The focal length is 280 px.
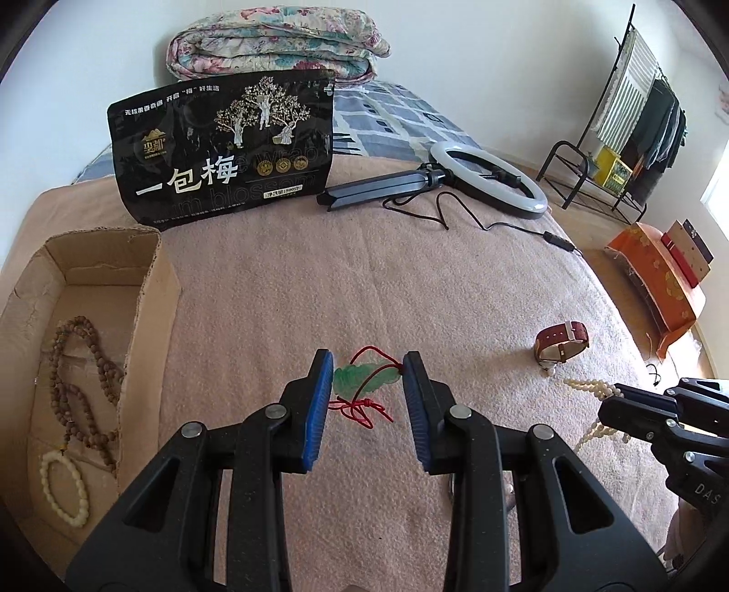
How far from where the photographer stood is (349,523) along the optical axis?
0.126 metres

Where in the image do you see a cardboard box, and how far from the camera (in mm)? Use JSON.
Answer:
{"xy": [146, 291], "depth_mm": 128}

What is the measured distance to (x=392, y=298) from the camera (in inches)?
9.72

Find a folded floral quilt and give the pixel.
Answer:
(278, 41)

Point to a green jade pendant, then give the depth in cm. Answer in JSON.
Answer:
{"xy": [359, 379], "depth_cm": 13.1}

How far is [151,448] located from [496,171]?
26.23 inches

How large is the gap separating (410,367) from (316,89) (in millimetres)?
274

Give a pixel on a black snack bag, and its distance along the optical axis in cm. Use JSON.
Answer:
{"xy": [223, 145], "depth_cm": 22.7}

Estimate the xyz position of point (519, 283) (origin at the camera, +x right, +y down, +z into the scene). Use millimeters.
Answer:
(185, -5, 302)

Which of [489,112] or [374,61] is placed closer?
[374,61]

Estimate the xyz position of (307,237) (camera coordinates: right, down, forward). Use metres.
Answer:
(-0.059, -0.050, 0.274)

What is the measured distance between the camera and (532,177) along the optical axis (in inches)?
62.75

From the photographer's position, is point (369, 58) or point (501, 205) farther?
point (369, 58)

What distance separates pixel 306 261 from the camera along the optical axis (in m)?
0.254

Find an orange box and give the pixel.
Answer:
(660, 283)

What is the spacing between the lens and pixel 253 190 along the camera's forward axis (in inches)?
10.67

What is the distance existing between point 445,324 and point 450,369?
0.043 m

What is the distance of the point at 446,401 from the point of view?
0.085 metres

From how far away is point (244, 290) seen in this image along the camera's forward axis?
0.220m

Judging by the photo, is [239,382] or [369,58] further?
[369,58]

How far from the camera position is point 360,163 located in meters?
0.392

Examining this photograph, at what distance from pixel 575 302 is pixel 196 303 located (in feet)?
1.433

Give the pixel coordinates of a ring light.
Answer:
[496, 180]
